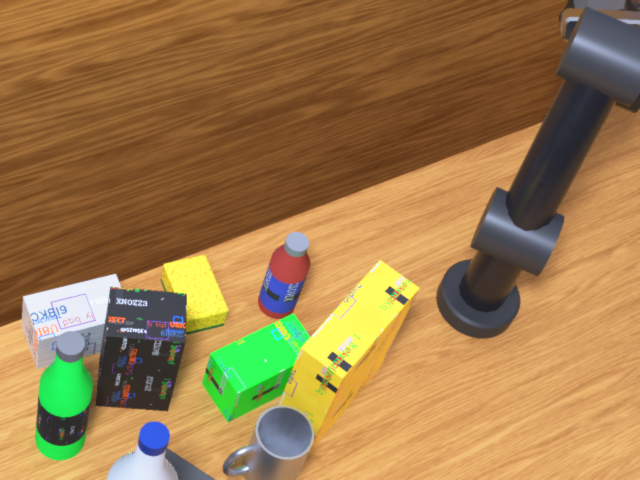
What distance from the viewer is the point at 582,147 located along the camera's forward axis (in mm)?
1568

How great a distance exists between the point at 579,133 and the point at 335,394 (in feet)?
1.40

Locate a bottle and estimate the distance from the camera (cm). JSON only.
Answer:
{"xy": [285, 277], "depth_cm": 167.0}

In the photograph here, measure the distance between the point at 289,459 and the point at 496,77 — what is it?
1321 millimetres

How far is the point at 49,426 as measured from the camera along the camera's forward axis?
1504mm

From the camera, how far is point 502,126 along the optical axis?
111.96 inches

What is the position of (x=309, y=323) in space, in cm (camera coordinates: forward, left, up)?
(175.8, 1.4, -11.3)

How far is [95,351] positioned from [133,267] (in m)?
0.80

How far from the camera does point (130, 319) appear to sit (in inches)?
59.10

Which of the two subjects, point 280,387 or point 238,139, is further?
point 238,139

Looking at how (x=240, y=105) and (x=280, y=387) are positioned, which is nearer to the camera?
(x=280, y=387)

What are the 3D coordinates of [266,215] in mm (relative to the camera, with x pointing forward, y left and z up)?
(2574, 106, 48)

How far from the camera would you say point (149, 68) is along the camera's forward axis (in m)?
1.98

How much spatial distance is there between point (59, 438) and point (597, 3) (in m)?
1.03

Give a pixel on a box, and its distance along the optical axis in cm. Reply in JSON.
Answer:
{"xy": [254, 367], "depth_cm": 160.8}

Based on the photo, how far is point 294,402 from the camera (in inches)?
62.00

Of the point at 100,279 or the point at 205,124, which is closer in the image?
the point at 100,279

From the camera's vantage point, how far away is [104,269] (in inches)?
94.31

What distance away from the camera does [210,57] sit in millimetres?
2041
